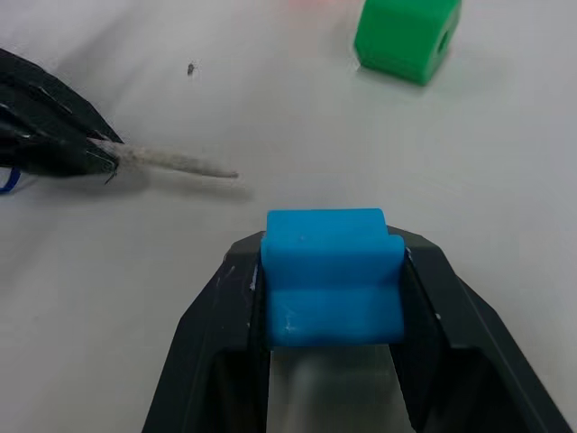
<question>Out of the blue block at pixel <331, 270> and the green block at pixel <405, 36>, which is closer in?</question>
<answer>blue block</answer>
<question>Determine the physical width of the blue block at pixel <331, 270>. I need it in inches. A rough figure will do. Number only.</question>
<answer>1</answer>
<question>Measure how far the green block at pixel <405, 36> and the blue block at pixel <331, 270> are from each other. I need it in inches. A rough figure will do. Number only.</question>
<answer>4</answer>
